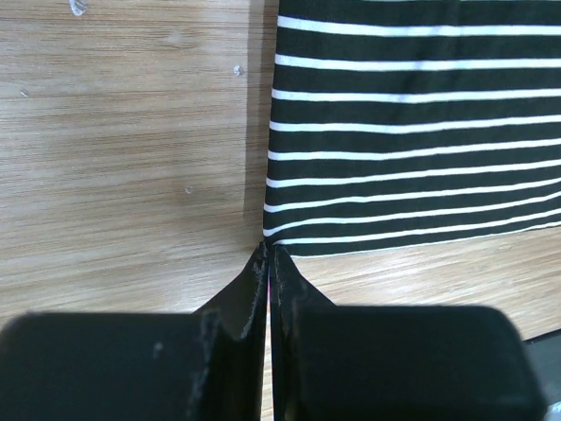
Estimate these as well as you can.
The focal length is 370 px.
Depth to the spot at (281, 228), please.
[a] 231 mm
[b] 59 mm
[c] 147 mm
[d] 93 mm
c

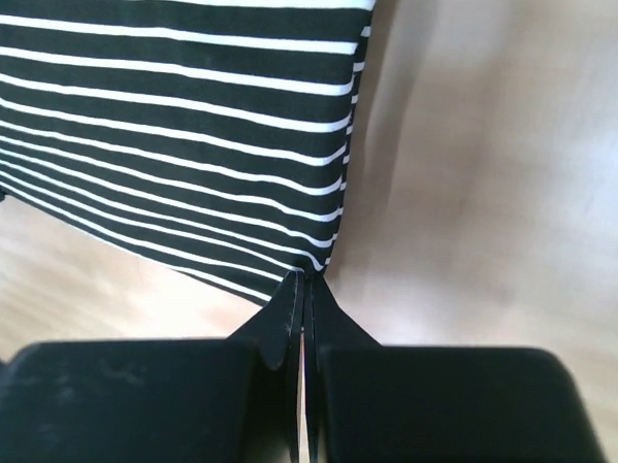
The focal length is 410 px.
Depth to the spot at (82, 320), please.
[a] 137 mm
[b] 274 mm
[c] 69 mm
b

